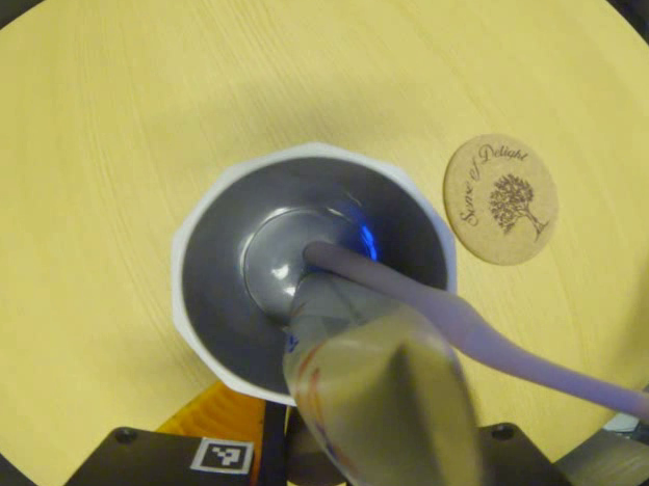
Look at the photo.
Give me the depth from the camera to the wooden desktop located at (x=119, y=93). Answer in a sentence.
The wooden desktop located at (x=119, y=93) has a depth from the camera of 19.0 cm.
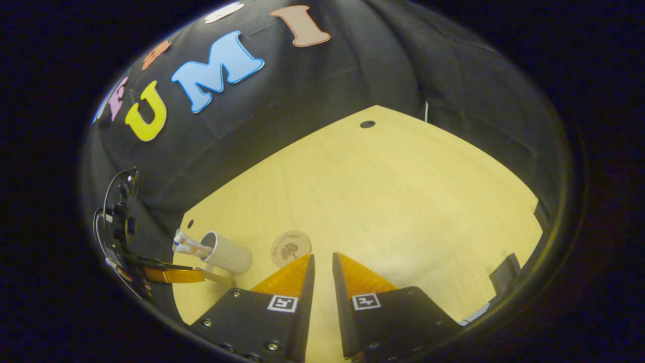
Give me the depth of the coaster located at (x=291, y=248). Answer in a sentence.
The coaster located at (x=291, y=248) has a depth from the camera of 28.5 cm.
